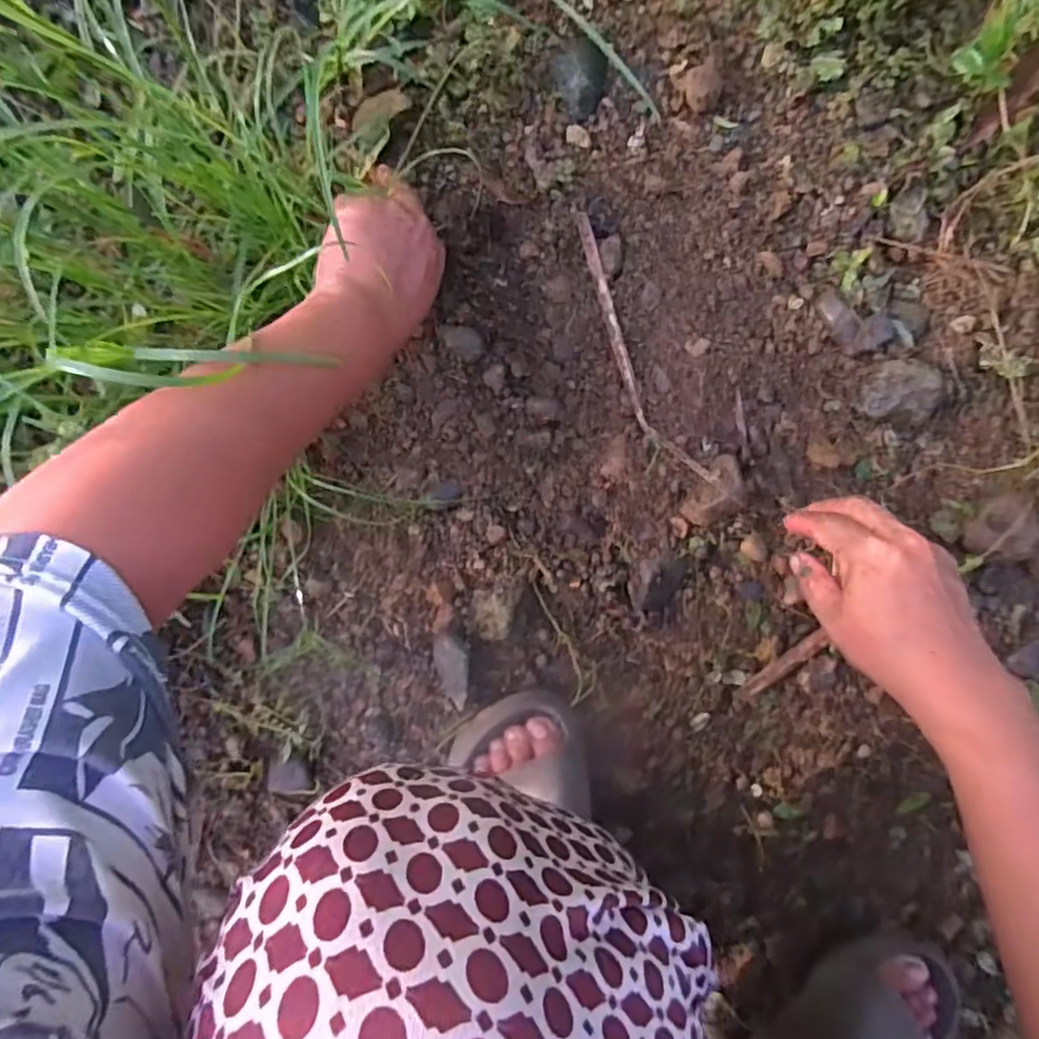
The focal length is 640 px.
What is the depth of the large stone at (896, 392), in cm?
48.5
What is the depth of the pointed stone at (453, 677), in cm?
50.8
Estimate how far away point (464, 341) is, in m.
0.475
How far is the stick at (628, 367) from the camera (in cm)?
48.5
